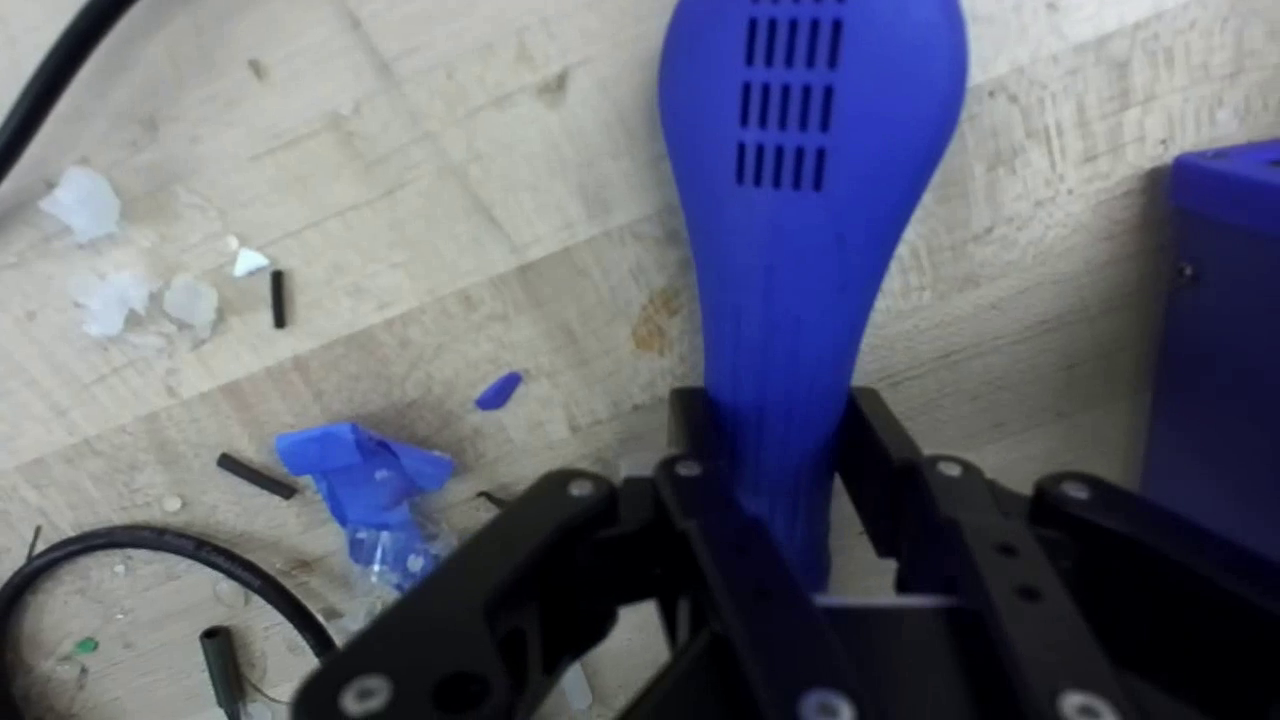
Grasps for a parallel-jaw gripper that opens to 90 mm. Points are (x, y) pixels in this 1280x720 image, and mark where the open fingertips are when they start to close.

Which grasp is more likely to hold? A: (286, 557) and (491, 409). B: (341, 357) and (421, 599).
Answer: B

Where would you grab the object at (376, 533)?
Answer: [[311, 366], [446, 589]]

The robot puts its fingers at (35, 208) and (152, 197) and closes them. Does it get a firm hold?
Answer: Yes

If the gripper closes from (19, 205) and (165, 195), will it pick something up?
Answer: Yes

